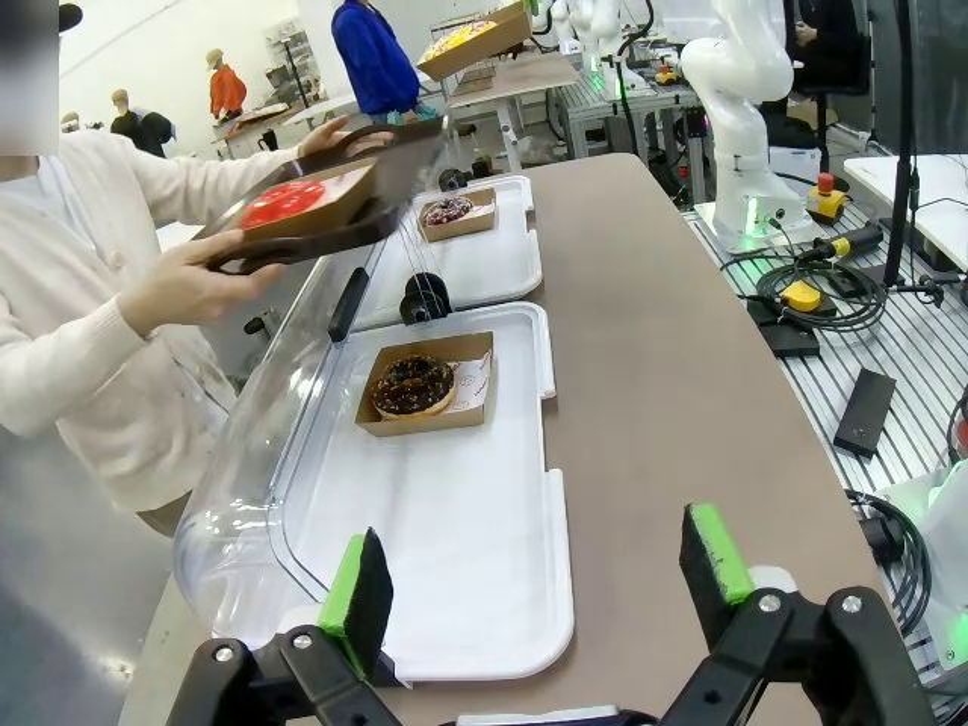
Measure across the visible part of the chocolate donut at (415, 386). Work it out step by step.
Actual size ≈ 9.0 cm
Edges: (374, 390), (454, 383)
Size in pixels = √((454 − 374)² + (390 − 383)²) = 80 px
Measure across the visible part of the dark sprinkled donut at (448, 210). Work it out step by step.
Actual size ≈ 8.7 cm
Edges: (426, 216), (473, 204)
Size in pixels = √((473 − 426)² + (216 − 204)²) = 49 px
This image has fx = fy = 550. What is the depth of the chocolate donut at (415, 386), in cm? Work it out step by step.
Depth = focal length × actual size ÷ size in pixels = 550 × 9.0 ÷ 80 = 61.9 cm
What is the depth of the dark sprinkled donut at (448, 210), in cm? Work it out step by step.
Depth = focal length × actual size ÷ size in pixels = 550 × 8.7 ÷ 49 = 97.7 cm
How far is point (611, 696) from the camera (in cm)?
32.4
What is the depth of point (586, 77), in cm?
263.7
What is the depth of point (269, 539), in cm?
28.3
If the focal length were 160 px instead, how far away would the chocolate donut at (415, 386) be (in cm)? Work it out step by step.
Depth = focal length × actual size ÷ size in pixels = 160 × 9.0 ÷ 80 = 18.0 cm
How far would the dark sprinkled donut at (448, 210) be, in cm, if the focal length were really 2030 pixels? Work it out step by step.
Depth = focal length × actual size ÷ size in pixels = 2030 × 8.7 ÷ 49 = 360.4 cm
